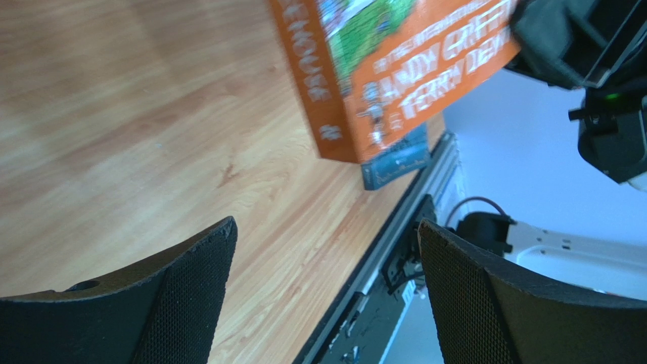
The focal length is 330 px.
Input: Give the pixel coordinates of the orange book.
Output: x=379, y=68
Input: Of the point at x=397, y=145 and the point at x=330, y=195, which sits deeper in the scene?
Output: the point at x=397, y=145
